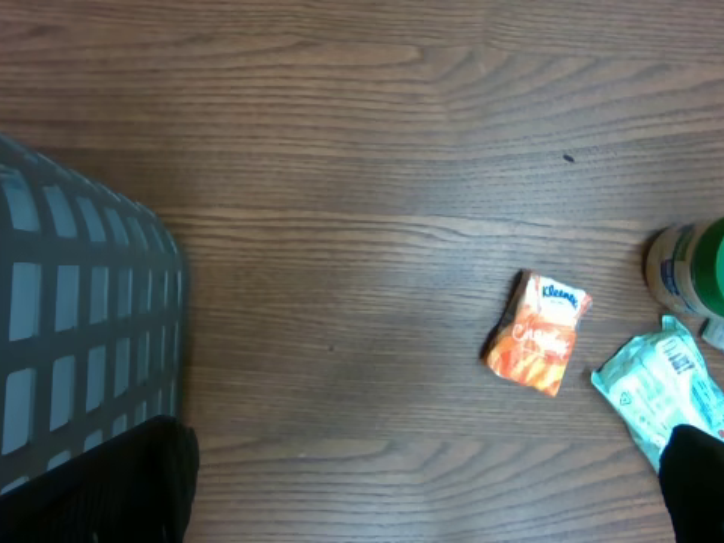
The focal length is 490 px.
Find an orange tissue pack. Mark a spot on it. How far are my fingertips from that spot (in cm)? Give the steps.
Where the fingertips would meet: at (420, 446), depth ≈ 9.5 cm
Orange tissue pack: at (530, 353), depth ≈ 32.8 cm
Forward = object depth - fingertip depth = 32.8 - 9.5 = 23.3 cm
Right of the fingertips ≈ 7.1 cm
Down from the fingertips ≈ 2.0 cm
Distance = sqrt(forward^2 + right^2 + down^2) = sqrt(23.3^2 + 7.1^2 + 2.0^2) = 24.4 cm
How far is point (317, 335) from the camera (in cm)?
35.2
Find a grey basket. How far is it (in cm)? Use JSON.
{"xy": [67, 276], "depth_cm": 19.3}
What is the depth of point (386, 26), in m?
0.35
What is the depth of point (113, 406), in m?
0.24
